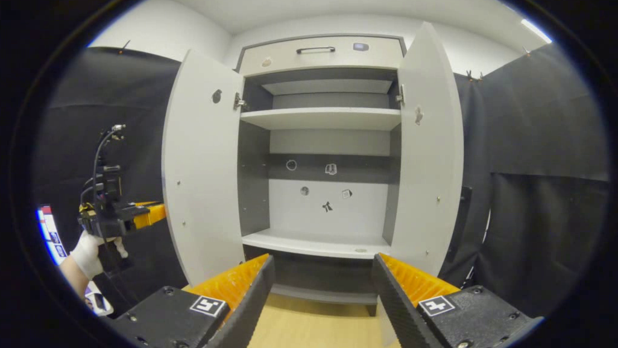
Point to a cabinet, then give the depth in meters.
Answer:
<325, 143>, 0.632 metres
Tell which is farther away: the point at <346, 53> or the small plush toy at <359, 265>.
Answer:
not in the image
